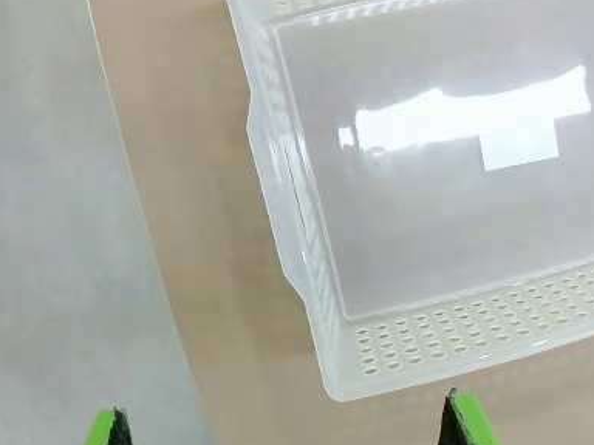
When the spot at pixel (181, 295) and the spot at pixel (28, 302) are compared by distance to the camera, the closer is the spot at pixel (181, 295).
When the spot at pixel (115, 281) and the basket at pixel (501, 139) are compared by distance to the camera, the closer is the basket at pixel (501, 139).
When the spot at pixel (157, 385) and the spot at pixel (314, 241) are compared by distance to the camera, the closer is the spot at pixel (314, 241).
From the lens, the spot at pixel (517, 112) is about 31.7 centimeters away.
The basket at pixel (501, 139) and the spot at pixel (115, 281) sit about 106.8 centimeters from each other.
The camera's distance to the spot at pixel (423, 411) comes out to 35.1 centimeters.
